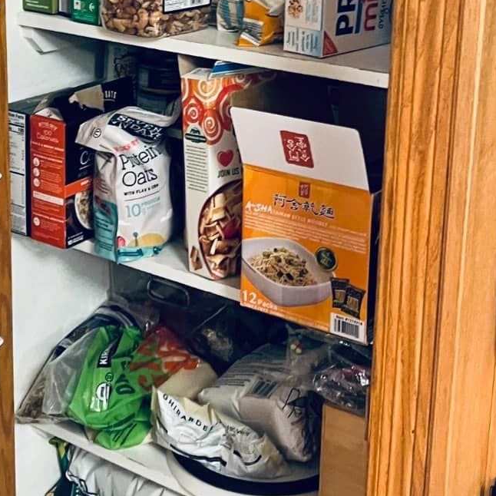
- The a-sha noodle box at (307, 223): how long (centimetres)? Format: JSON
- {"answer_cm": 23.3}
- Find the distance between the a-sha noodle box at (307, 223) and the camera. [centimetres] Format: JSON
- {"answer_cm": 169.1}
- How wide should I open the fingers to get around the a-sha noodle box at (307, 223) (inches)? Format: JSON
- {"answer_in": 5.6}
